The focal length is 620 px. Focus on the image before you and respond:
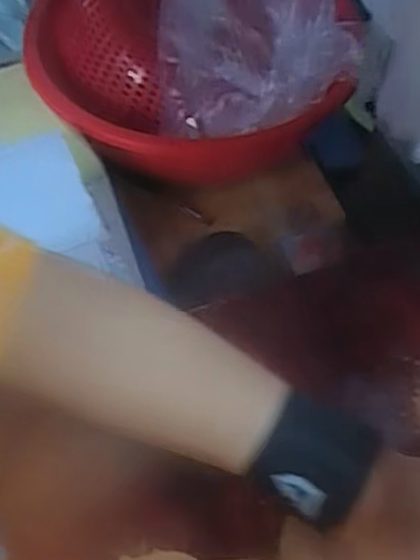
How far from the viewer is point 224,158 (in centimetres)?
74.1

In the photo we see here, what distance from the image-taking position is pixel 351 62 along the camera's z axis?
711 millimetres

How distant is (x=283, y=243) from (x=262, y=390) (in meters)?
0.50

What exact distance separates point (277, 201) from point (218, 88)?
0.17 m

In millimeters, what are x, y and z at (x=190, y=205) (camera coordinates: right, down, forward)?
(-23, -93, 833)

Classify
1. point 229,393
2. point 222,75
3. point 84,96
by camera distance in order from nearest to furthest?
point 229,393
point 222,75
point 84,96

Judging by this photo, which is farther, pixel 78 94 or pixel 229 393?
pixel 78 94

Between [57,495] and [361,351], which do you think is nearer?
[57,495]

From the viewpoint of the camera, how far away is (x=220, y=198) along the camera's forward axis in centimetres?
82.8

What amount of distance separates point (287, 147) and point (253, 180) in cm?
6.8

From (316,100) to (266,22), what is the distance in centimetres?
11.6

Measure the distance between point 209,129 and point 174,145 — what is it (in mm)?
50

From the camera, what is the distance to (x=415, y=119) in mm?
366

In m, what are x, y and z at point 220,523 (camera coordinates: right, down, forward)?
(0.006, 0.149, 0.367)

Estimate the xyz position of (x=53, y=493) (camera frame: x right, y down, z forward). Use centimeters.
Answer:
(-9.2, 12.7, 36.8)

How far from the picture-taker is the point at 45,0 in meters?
0.87

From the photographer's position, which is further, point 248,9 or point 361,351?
point 248,9

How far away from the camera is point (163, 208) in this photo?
824 mm

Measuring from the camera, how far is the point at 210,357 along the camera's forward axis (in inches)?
12.25

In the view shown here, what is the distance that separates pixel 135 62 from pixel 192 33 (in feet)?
0.23

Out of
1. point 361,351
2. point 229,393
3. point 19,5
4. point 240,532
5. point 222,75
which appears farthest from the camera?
point 19,5

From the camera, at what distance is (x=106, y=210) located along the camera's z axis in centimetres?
79.9

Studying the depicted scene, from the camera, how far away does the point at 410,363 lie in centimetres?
43.1
